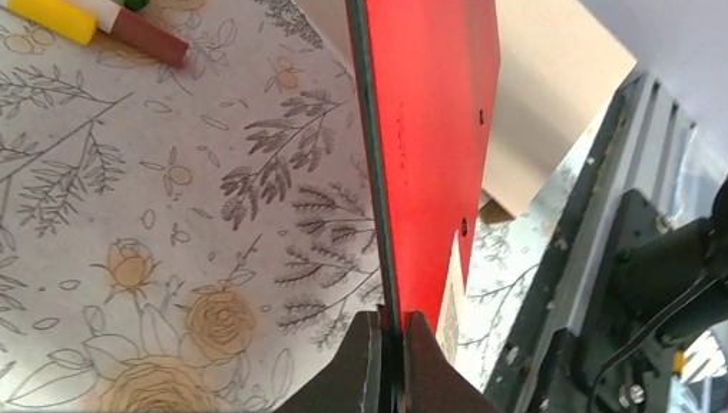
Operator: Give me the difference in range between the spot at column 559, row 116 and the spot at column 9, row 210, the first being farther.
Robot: Roughly 227 mm.
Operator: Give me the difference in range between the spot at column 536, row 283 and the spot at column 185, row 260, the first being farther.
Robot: Roughly 116 mm.
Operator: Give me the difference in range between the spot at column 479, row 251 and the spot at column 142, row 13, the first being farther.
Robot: Roughly 48 mm.
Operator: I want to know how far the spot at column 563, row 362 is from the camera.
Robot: Roughly 330 mm.
